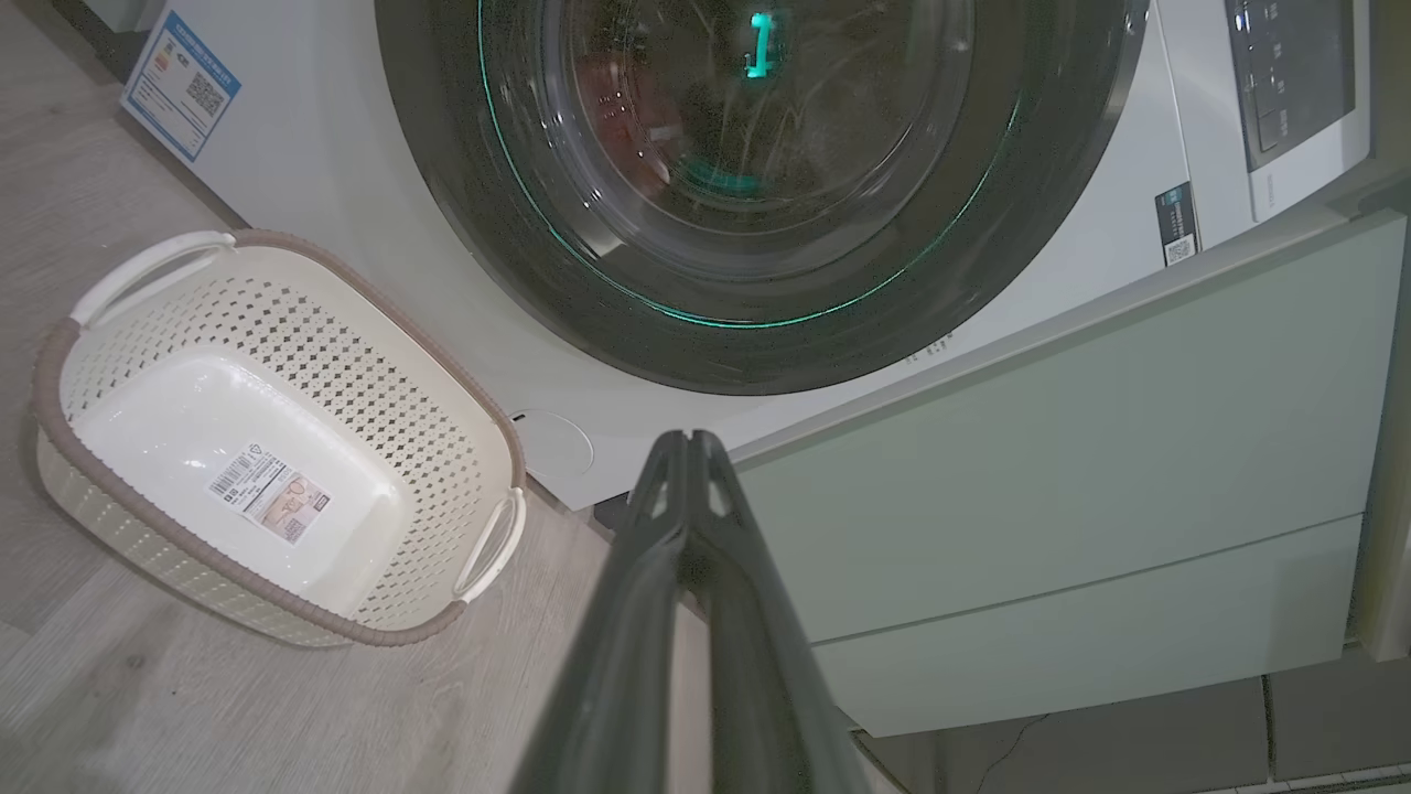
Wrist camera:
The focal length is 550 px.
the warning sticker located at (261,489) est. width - 5.2 cm.
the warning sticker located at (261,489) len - 8.2 cm.
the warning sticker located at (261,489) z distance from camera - 45.3 cm.
